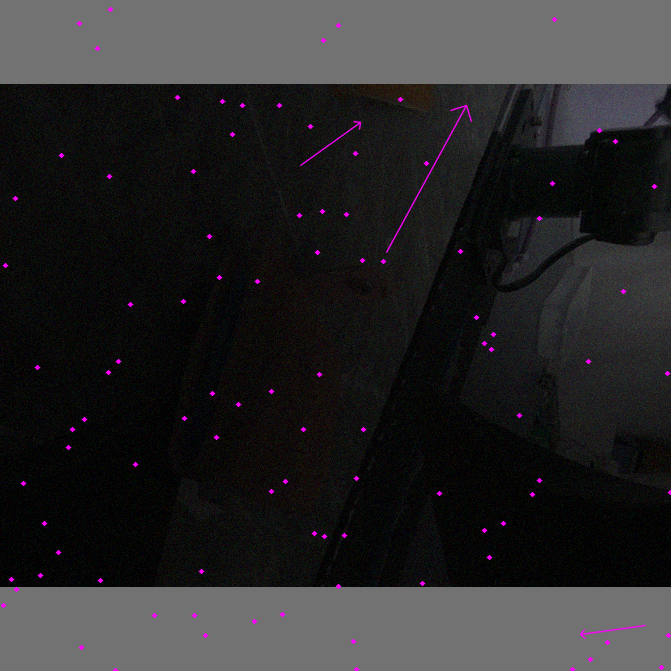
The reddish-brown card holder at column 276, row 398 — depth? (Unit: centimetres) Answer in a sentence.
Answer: It's about 15.6cm away.
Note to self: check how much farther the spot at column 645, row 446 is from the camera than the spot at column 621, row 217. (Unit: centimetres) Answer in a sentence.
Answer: It's 180.2cm deeper.
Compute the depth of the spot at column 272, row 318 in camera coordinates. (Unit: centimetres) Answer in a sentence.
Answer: The depth is 14.9cm.
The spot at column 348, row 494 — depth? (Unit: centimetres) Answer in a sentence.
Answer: I'd estimate 27.9cm.
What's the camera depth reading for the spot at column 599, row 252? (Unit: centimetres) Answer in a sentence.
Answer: Its depth is about 112.2cm.
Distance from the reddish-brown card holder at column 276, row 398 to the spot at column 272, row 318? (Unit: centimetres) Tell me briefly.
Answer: Estimated: 2.8cm.
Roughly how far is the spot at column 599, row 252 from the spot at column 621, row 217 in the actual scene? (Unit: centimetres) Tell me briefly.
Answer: About 88.4cm, straight-line.
